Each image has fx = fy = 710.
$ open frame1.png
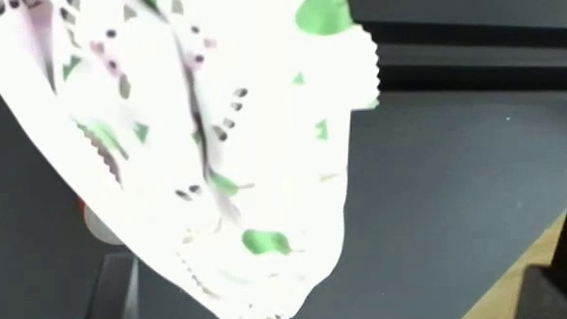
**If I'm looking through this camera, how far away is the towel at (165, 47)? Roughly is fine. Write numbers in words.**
One hundred seventy-four millimetres

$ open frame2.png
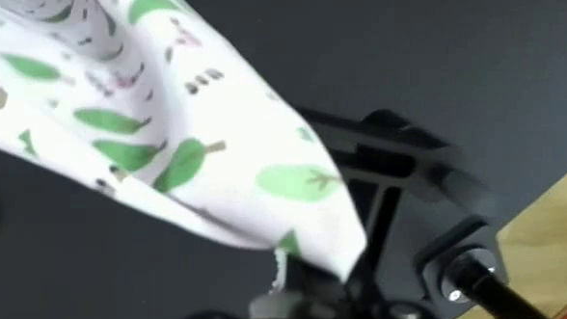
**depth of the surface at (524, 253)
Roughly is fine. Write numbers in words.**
One thousand eight hundred thirty-nine millimetres

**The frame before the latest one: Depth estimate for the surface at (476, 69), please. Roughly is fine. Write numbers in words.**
Two hundred thirty-four millimetres

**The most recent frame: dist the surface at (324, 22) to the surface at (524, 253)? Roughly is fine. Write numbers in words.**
One thousand four hundred seventy-four millimetres

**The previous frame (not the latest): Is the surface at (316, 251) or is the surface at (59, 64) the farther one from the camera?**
The surface at (316, 251)

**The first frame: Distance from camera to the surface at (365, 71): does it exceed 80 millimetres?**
Yes

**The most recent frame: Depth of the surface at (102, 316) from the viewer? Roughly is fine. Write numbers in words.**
Five hundred twenty-seven millimetres

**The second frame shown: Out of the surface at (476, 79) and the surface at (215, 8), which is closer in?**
The surface at (215, 8)

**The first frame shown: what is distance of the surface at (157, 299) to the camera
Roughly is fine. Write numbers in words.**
Five hundred millimetres

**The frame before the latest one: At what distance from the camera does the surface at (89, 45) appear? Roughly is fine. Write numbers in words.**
One hundred seventy-seven millimetres

